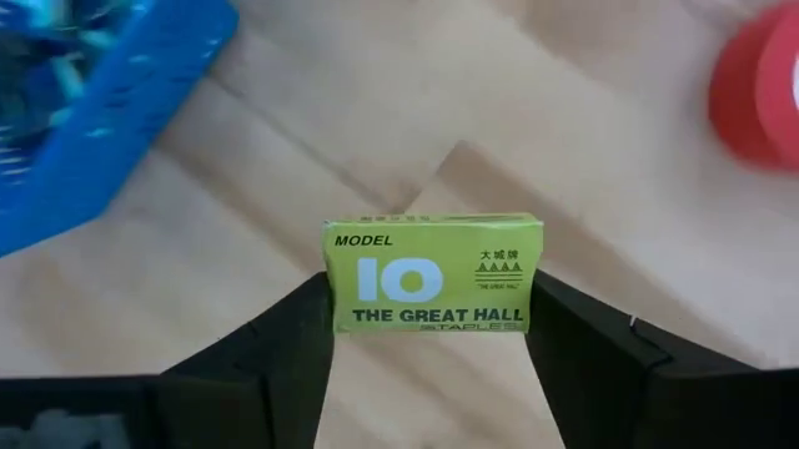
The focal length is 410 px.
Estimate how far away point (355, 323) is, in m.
0.10
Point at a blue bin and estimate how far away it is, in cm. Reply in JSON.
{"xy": [68, 175], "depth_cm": 15.4}
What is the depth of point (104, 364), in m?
0.22
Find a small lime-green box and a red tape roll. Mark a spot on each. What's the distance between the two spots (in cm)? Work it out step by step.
Small lime-green box: pixel (431, 272), depth ~ 9.7 cm
Red tape roll: pixel (755, 74), depth ~ 12.2 cm
Gap across the image ~ 11.6 cm
Depth gap = 12.2 - 9.7 = 2.5 cm
Total distance = sqrt(gap across the image**2 + depth gap**2) = sqrt(11.6**2 + 2.5**2) = 11.9 cm
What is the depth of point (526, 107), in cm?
16.6
